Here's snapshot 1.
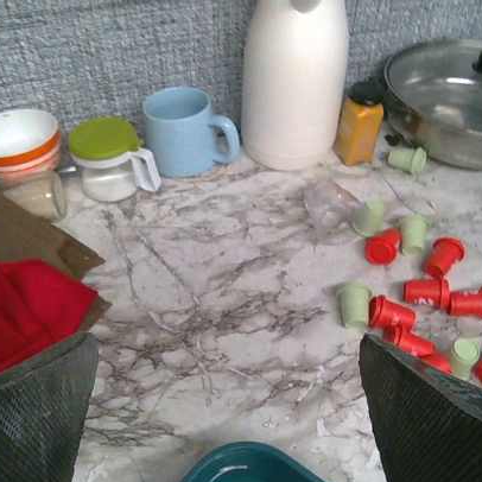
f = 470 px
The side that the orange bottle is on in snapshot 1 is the right.
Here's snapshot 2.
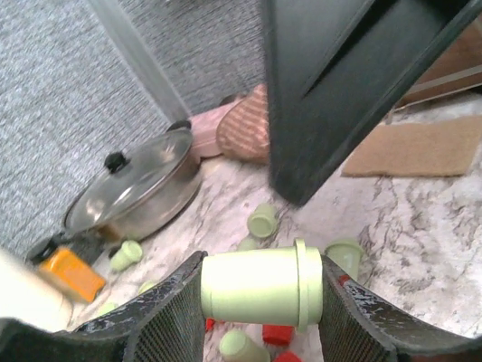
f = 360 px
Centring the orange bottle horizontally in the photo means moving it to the right.
